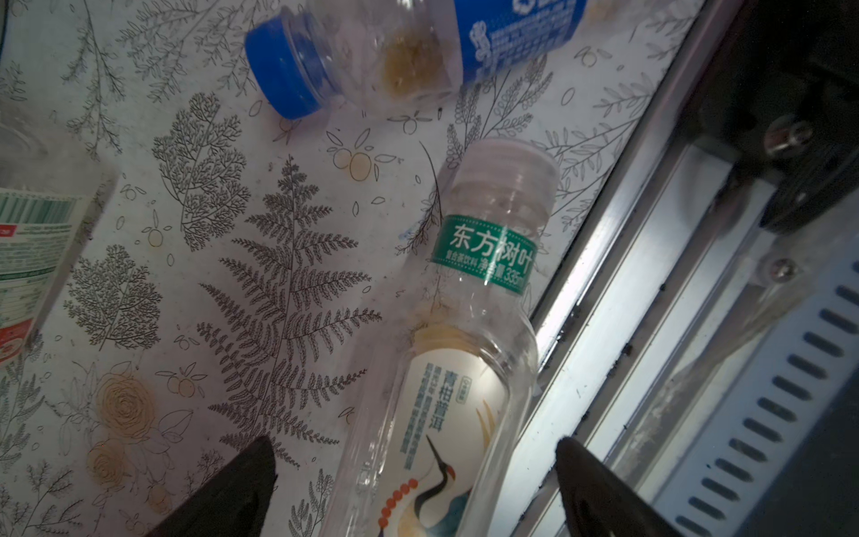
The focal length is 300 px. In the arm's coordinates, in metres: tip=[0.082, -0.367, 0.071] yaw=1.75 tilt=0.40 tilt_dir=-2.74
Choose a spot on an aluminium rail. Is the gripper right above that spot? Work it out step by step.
Aluminium rail: pixel (627, 326)
Where the gripper would land: (420, 441)
Gap right in the image ≈ 0.097 m
Gap up in the image ≈ 0.023 m
Image right, in the arm's axes = (cos(yaw), sin(yaw)) = (cos(1.75), sin(1.75)) = (-0.178, 0.984)
Image up, in the arm's axes = (-sin(yaw), cos(yaw)) = (-0.984, -0.178)
Move = gap right · image right + gap up · image up = 0.097 · (-0.178, 0.984) + 0.023 · (-0.984, -0.178) = (-0.040, 0.091) m
Goal = tip + move = (0.082, -0.367) + (-0.040, 0.091) = (0.042, -0.276) m
Distance to move = √((-0.040)² + 0.091²) = 0.099 m
Lined up (within 0.02 m)? 0.099 ≥ 0.02, so no
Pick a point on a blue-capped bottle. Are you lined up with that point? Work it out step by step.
Blue-capped bottle: pixel (372, 50)
Where the gripper would land: (420, 441)
Gap right in the image ≈ -0.019 m
Gap up in the image ≈ 0.125 m
Image right, in the arm's axes = (cos(yaw), sin(yaw)) = (cos(1.75), sin(1.75)) = (-0.178, 0.984)
Image up, in the arm's axes = (-sin(yaw), cos(yaw)) = (-0.984, -0.178)
Move = gap right · image right + gap up · image up = -0.019 · (-0.178, 0.984) + 0.125 · (-0.984, -0.178) = (-0.120, -0.041) m
Goal = tip + move = (0.082, -0.367) + (-0.120, -0.041) = (-0.038, -0.408) m
Distance to move = √((-0.120)² + (-0.041)²) = 0.127 m
Lined up (within 0.02 m)? 0.127 ≥ 0.02, so no
